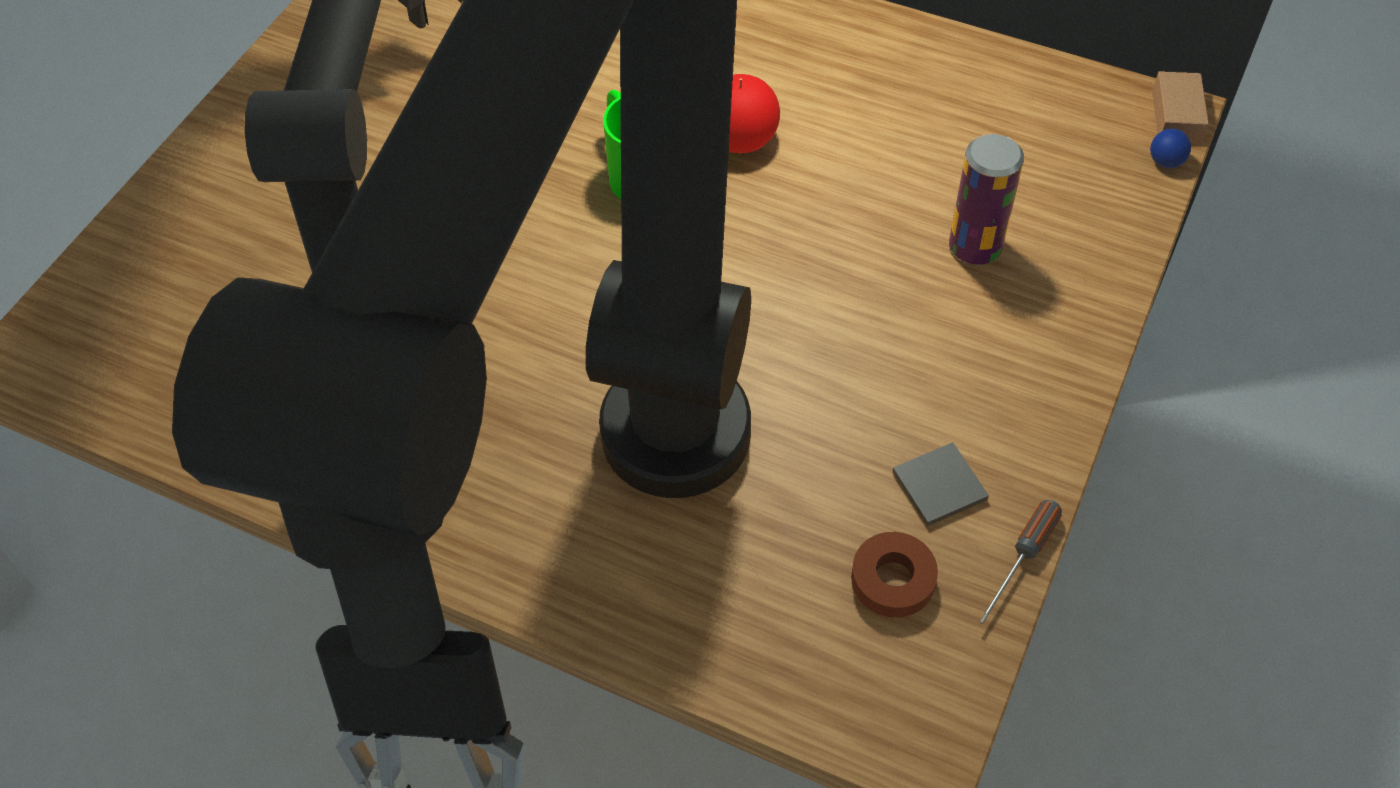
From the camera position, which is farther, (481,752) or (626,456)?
(626,456)

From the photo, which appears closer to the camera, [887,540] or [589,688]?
[887,540]

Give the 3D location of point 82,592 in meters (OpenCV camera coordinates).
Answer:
(-0.912, 0.293, 2.119)

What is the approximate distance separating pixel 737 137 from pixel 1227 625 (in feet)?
3.64

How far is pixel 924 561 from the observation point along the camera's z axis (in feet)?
3.95

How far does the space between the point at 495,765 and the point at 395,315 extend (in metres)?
1.41

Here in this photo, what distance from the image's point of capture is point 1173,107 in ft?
4.86

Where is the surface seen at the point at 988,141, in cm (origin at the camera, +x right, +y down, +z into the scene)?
(26.5, -23.2, 131.6)

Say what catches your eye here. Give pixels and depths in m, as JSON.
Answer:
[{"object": "screwdriver", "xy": [1032, 539], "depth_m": 1.213}, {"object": "ball", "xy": [1170, 148], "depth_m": 1.443}]

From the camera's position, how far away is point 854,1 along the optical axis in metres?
1.62

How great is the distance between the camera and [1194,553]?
2.12 metres

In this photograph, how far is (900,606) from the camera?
1.18 metres

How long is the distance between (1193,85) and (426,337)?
3.617 feet

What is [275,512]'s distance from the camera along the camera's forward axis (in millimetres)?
1265

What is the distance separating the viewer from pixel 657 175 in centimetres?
101.5

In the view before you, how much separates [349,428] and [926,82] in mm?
1061

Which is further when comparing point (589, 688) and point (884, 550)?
point (589, 688)

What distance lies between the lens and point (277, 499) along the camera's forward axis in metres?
0.68
